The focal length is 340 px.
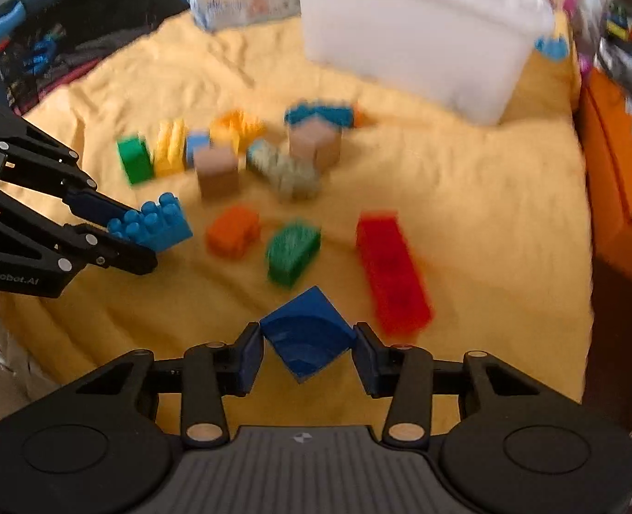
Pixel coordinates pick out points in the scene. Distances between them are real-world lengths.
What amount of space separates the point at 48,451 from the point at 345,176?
24.6cm

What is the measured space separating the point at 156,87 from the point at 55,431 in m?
0.38

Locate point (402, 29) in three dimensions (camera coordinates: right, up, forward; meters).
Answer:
(0.085, 0.218, 0.271)

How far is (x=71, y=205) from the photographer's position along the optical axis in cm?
16.1

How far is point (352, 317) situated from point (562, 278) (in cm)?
16.3

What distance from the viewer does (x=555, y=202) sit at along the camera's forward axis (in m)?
0.24

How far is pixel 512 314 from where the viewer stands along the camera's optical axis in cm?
19.2

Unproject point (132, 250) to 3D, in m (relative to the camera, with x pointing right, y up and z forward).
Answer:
(-0.100, 0.004, 0.169)

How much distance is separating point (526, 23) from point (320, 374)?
302 mm

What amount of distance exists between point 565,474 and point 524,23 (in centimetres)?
30.1

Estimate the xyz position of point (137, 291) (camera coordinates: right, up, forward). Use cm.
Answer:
(-11.1, -2.2, 19.3)

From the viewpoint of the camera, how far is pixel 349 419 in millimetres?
160

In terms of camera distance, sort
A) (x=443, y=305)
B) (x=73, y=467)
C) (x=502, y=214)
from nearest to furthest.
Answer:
(x=73, y=467) → (x=443, y=305) → (x=502, y=214)

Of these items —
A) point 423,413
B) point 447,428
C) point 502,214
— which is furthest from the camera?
point 502,214

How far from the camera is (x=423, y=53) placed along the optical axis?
0.28 metres

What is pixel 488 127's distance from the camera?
0.999 ft

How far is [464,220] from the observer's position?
23.4 cm

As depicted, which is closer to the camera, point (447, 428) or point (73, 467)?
point (73, 467)

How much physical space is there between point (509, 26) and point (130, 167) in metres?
0.33

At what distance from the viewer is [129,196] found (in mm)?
242

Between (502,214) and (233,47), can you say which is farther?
(233,47)

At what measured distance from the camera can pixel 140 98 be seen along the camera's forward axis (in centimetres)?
31.5

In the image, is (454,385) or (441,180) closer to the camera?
(454,385)
